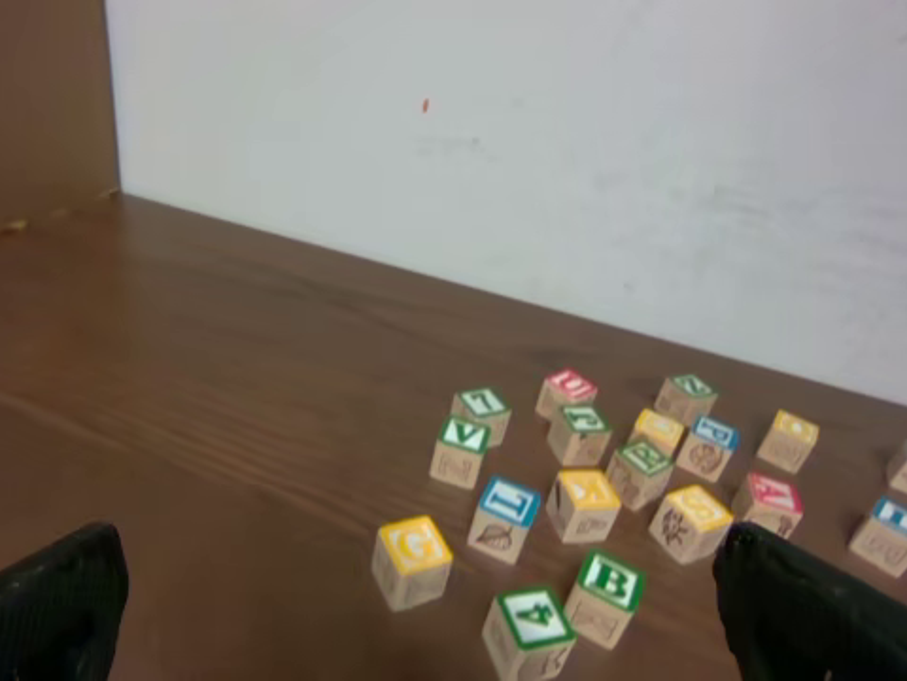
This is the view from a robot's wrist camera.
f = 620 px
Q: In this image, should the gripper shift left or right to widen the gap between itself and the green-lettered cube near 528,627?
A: left
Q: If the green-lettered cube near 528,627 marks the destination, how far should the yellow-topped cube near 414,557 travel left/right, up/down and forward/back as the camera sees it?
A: right 5.2 cm, down 2.4 cm, back 2.2 cm
